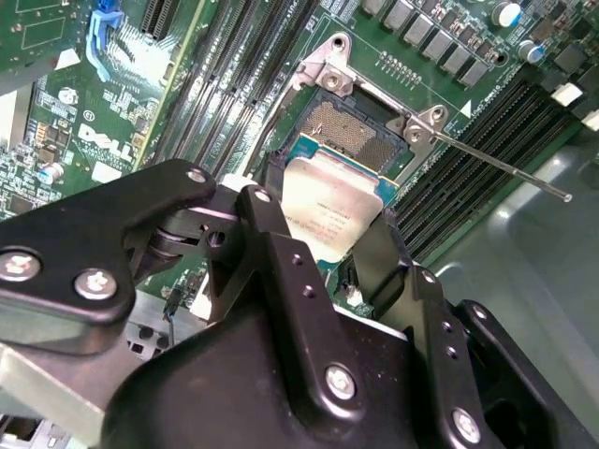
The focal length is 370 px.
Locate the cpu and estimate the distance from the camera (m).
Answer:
(329, 209), 0.148 m

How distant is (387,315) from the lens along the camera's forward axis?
116 millimetres

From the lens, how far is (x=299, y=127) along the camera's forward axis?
17.2 centimetres

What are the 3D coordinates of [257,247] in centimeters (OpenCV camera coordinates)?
(-1.0, 0.6, 9.0)

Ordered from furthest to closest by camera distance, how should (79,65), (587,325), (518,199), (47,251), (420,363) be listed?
(518,199), (79,65), (587,325), (420,363), (47,251)

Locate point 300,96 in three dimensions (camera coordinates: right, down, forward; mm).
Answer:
(1, -56, 166)

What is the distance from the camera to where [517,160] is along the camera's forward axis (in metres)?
0.18

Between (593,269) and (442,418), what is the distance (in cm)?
12.2

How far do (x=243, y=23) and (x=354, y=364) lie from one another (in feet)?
0.45

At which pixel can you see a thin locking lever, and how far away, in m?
[505, 168], 0.130 m

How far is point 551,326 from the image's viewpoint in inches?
5.88

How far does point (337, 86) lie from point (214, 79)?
0.175ft

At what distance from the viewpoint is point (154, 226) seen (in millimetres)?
91

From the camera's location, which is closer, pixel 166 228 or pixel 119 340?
pixel 119 340

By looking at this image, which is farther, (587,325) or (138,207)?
(587,325)

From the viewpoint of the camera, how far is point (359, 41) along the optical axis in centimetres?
15.3

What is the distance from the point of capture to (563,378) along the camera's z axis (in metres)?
0.14

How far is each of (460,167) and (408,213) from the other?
0.04m

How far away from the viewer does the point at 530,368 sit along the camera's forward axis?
0.10m
